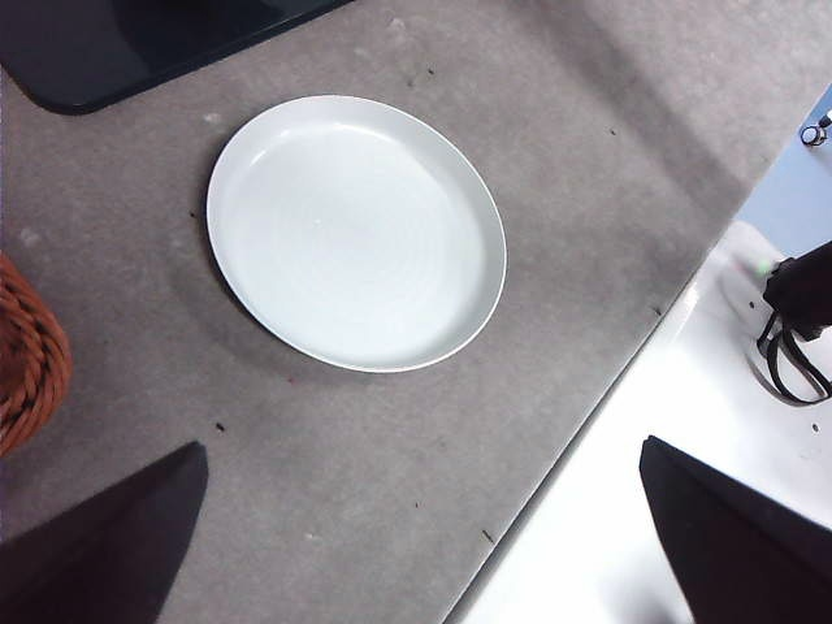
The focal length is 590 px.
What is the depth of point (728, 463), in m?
0.423
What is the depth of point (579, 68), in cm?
51.9
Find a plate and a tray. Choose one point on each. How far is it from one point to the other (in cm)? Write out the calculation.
Plate: pixel (354, 233), depth ≈ 37.1 cm
Tray: pixel (78, 53), depth ≈ 34.3 cm
Offset across the image ≈ 18.5 cm
Depth offset = 37.1 − 34.3 = 2.8 cm
Total distance = √(offset across the image² + depth offset²) = √(18.5² + 2.8²) = 18.7 cm
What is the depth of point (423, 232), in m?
0.391
